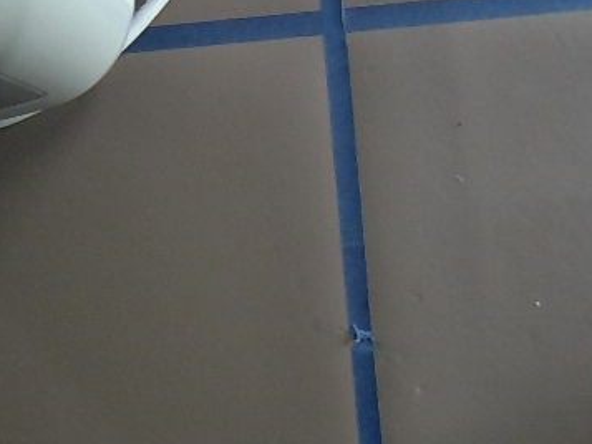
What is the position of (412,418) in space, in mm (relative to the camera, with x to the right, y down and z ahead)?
(51, 86, 334)

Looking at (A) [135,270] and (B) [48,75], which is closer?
(B) [48,75]

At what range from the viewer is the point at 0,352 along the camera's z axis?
33.1 cm

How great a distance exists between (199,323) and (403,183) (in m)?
0.106

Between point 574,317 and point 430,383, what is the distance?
0.223 ft

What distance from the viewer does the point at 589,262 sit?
0.330 meters

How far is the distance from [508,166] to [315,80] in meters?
0.089

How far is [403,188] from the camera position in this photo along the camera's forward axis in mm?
328

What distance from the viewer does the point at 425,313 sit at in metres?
0.331

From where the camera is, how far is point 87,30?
25.4 centimetres

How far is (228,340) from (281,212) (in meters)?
0.060

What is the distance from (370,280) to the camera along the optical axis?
330 mm

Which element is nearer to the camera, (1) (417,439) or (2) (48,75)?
(2) (48,75)

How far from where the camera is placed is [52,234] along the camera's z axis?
1.076ft

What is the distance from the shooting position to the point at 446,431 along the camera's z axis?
33.4 centimetres

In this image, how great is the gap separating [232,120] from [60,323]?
11.5 centimetres

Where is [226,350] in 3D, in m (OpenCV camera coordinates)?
(-0.030, 0.056, 0.331)

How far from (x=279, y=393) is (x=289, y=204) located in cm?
8.2

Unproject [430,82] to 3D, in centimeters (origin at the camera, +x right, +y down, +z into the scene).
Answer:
(5.6, -5.8, 32.5)

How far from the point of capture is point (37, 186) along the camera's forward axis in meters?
0.327
